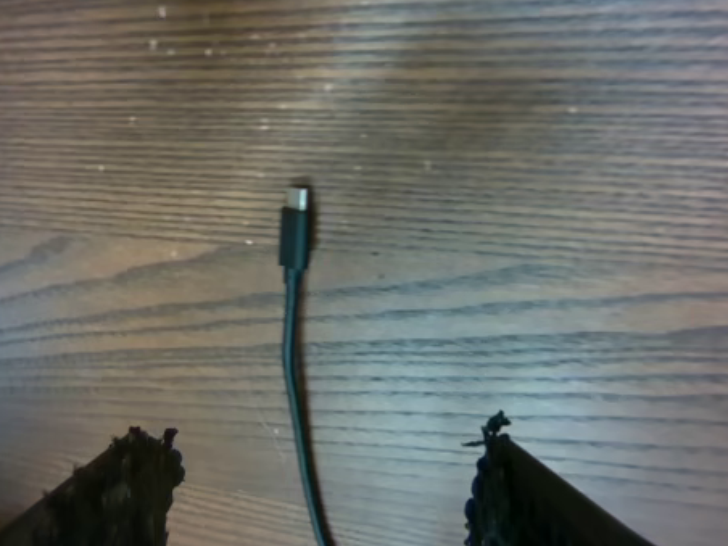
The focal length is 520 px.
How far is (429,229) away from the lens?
0.560 ft

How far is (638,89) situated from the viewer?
144mm

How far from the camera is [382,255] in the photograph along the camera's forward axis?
17.7cm

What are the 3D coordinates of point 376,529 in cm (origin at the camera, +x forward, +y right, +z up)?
(22.3, 0.5, -10.9)

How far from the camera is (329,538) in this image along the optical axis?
0.759ft

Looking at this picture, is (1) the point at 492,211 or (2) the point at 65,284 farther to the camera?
(2) the point at 65,284

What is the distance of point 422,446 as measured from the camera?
0.202 metres

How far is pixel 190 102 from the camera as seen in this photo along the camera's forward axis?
0.564 feet

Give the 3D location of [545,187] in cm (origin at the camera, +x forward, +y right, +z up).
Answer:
(15.8, 5.3, 2.5)

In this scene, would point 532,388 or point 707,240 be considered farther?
point 532,388

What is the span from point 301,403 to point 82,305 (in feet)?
0.337

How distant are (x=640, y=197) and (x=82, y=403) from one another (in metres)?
0.242

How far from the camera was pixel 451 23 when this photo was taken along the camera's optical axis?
0.147 m

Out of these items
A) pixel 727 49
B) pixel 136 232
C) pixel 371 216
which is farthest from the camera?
pixel 136 232

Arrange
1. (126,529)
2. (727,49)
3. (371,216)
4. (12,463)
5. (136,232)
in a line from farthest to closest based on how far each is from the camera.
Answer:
1. (12,463)
2. (136,232)
3. (371,216)
4. (727,49)
5. (126,529)

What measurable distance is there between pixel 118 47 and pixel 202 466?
0.177 metres

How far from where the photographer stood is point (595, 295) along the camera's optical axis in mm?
167

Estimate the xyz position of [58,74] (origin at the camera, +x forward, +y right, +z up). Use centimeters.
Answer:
(17.8, -10.9, 7.1)

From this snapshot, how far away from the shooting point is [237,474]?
0.231 metres

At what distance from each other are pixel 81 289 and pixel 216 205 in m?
0.078

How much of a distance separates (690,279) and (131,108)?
188 millimetres

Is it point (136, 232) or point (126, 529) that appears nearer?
point (126, 529)

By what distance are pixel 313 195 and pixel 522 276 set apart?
0.073m
